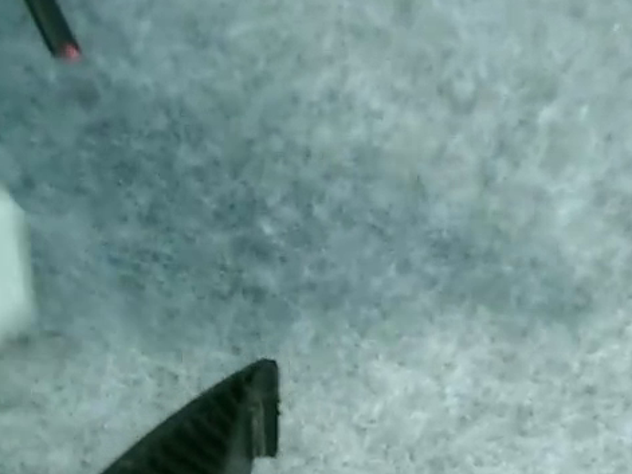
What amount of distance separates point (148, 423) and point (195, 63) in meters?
0.078

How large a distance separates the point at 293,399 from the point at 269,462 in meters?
0.017

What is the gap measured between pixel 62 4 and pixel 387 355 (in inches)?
3.80

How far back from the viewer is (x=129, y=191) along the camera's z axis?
12.6 centimetres

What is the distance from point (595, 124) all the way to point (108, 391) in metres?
0.118

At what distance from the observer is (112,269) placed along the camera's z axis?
0.129 metres

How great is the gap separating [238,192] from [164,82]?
2.6 cm

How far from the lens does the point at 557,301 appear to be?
0.430ft

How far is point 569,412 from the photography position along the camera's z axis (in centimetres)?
13.6

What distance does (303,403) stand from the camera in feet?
0.439

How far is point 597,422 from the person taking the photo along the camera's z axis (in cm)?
13.7

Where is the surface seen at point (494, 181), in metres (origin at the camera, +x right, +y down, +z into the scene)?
(0.037, -0.011, 0.126)

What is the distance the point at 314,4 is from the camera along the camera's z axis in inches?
4.75

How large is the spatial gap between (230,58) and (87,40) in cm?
2.8

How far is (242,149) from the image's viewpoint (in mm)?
124

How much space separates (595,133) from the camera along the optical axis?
4.93 inches

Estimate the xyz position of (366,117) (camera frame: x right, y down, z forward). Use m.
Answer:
(0.010, -0.024, 0.123)

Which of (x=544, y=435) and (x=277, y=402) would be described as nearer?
(x=277, y=402)

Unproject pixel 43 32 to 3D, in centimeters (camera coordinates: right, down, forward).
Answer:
(-4.6, -3.4, 10.5)
